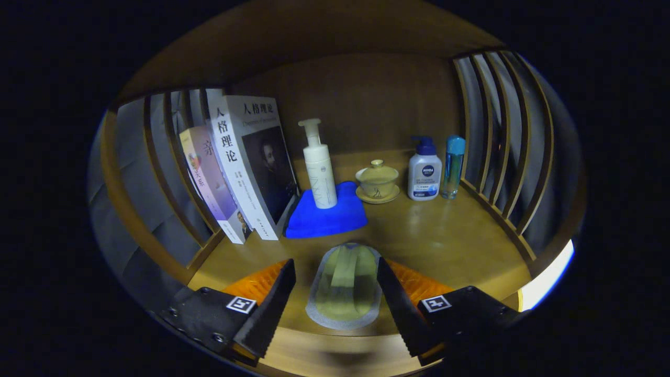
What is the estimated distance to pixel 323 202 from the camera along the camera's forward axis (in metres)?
0.301

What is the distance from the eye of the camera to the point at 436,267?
0.172 meters

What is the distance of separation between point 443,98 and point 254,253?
498 millimetres

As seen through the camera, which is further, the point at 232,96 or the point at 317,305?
the point at 232,96

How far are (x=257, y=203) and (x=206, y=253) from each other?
0.165 m

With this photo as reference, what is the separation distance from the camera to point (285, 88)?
0.286 meters

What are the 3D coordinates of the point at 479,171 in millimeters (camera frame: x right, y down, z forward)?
(273, -53, 245)

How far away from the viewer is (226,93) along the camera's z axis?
0.274 metres

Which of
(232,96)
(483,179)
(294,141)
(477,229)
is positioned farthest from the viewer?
(294,141)

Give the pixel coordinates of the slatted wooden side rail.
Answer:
[157, 173]

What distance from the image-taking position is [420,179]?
28.1 cm

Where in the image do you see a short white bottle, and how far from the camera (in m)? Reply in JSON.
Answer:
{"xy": [424, 170], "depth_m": 0.270}

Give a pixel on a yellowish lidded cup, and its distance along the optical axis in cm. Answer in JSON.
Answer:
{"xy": [377, 179], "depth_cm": 29.2}

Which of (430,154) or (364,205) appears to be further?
(364,205)

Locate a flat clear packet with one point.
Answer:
(344, 286)

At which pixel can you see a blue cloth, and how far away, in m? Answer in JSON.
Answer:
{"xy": [327, 217], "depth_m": 0.271}

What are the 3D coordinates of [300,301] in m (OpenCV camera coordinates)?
(-0.045, 0.141, 0.159)

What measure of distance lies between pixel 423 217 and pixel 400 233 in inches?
2.34

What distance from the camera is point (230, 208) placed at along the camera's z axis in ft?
0.796

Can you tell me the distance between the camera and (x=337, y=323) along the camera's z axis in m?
0.113

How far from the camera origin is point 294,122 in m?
0.328

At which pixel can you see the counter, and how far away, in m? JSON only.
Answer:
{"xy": [445, 235], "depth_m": 0.216}

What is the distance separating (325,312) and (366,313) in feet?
0.121
